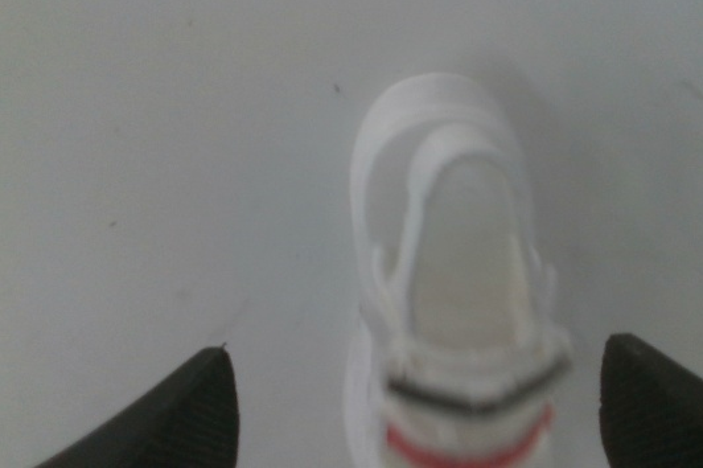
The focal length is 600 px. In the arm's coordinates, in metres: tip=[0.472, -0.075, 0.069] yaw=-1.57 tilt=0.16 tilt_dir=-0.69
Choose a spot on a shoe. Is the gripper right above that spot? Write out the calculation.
Shoe: pixel (456, 257)
Where the gripper would land: (398, 283)
Error right in the picture: about 0.017 m
Error up in the picture: about 0.007 m
Picture right, in the arm's axes = (cos(yaw), sin(yaw)) = (cos(-1.57), sin(-1.57)) = (0.001, -1.000)
Picture up, in the arm's axes = (-sin(yaw), cos(yaw)) = (1.000, 0.001)
Move = error right * picture right + error up * picture up = 0.017 * (0.001, -1.000) + 0.007 * (1.000, 0.001) = (0.007, -0.017) m
Target = tip + move = (0.472, -0.075) + (0.007, -0.017) = (0.479, -0.092) m
Distance to move = sqrt(0.007^2 + (-0.017)^2) = 0.018 m
Lined up (within 0.02 m)? 0.018 < 0.02, so yes
